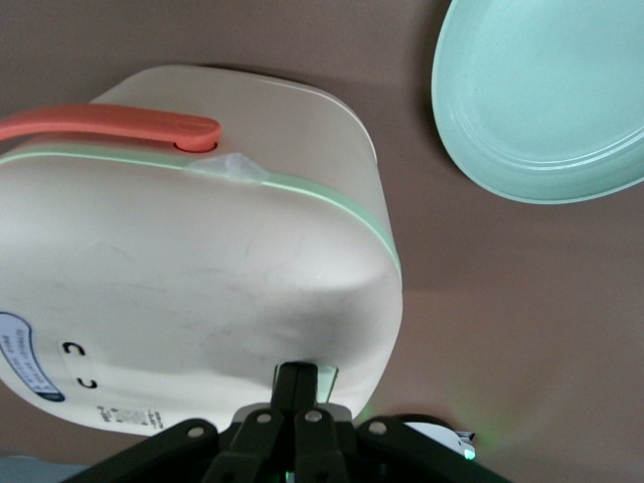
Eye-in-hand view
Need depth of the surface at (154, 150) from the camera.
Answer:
13.8 cm
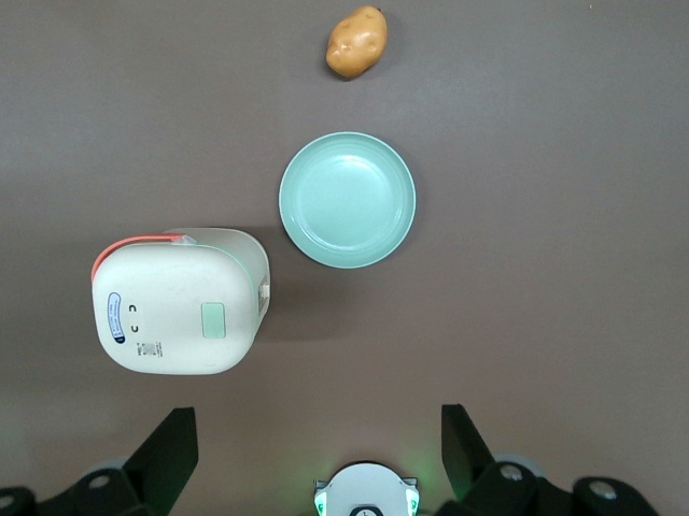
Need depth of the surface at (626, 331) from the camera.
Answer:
67.5 cm
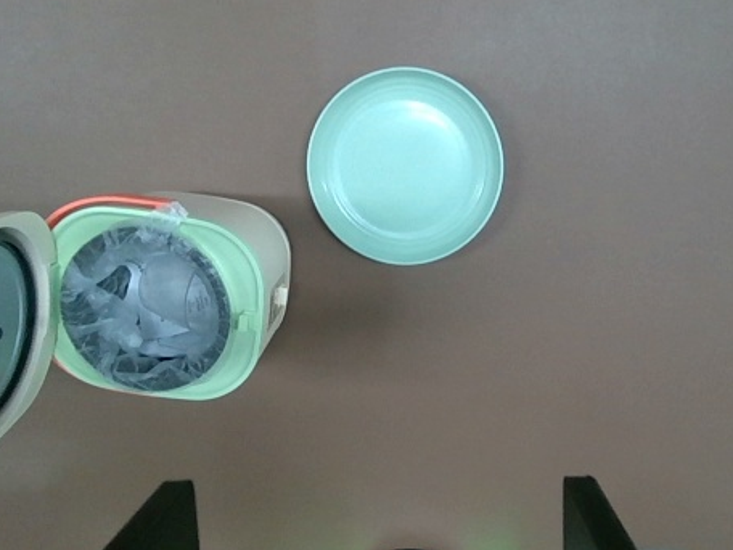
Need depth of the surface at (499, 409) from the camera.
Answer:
70.6 cm
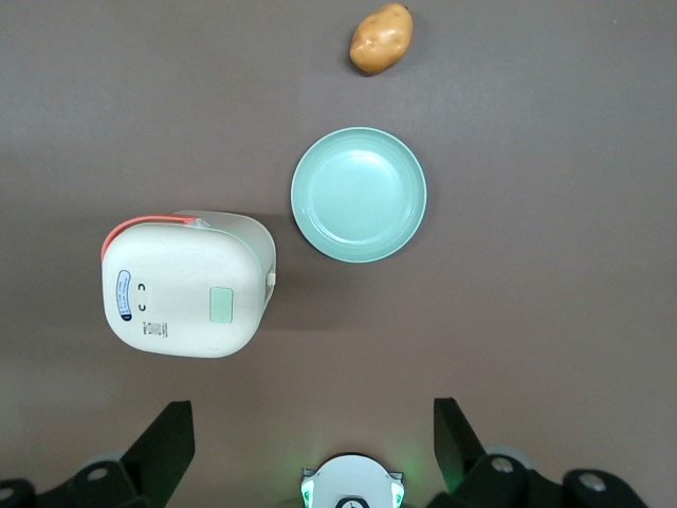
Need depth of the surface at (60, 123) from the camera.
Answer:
60.4 cm
